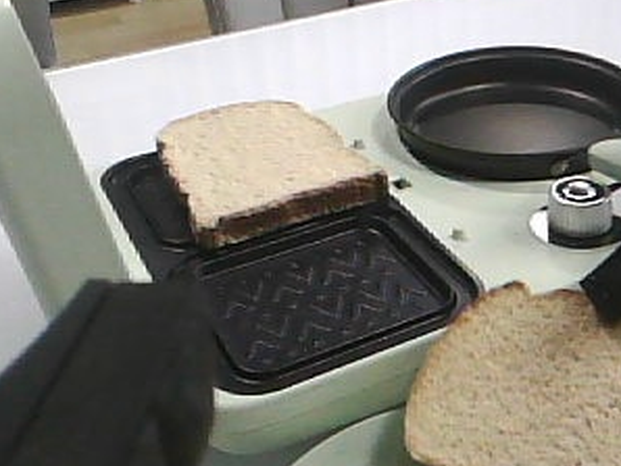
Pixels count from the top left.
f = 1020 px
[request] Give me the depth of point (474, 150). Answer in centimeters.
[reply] around 57.0 centimetres
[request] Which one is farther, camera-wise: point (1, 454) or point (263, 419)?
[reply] point (263, 419)
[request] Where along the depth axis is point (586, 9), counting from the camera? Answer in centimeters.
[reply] around 96.9 centimetres
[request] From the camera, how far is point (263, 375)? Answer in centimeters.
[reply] around 46.3 centimetres
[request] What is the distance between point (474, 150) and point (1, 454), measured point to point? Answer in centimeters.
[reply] around 50.1 centimetres
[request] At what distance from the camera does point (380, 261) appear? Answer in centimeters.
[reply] around 53.0 centimetres
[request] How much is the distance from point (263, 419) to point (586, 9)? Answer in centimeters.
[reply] around 66.5 centimetres
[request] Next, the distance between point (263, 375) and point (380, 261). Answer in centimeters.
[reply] around 9.9 centimetres
